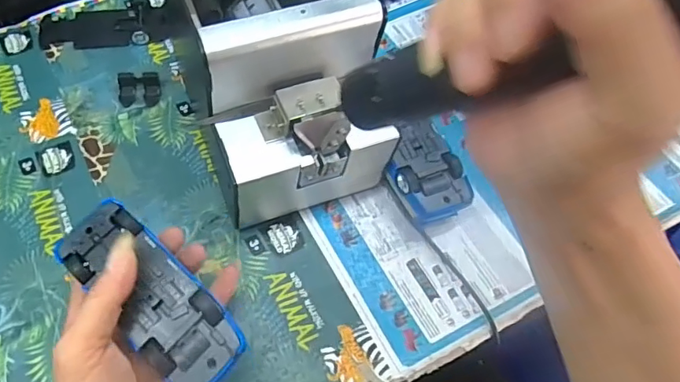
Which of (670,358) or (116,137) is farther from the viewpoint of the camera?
(116,137)

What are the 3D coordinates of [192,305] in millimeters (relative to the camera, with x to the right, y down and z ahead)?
(-88, 68, 295)

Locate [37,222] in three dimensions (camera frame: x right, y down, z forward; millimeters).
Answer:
(-239, 26, 371)

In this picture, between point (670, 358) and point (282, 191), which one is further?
point (282, 191)

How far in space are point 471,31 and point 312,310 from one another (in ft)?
0.838

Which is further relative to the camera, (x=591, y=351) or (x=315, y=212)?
(x=315, y=212)

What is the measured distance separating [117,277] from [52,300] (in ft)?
0.405

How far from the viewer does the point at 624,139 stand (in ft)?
0.517

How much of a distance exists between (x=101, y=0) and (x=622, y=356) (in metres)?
0.515

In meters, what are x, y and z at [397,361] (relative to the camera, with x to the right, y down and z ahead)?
(0.037, 0.118, 0.375)

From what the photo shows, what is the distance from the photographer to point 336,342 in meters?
0.374

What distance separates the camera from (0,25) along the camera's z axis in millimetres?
456

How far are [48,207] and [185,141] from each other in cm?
12.3

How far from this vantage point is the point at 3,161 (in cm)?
38.8

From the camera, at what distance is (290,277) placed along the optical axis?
15.31 inches

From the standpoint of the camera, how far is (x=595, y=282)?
23.3 centimetres

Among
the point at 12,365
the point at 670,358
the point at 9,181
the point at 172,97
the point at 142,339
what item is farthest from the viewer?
the point at 172,97

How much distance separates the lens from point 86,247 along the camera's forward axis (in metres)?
0.299

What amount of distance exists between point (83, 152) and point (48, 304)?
0.428 ft

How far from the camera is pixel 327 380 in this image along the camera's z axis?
14.15 inches

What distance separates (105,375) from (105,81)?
0.949 feet

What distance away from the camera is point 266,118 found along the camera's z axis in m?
0.350

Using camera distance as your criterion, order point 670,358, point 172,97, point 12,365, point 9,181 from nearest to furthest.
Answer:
point 670,358 → point 12,365 → point 9,181 → point 172,97
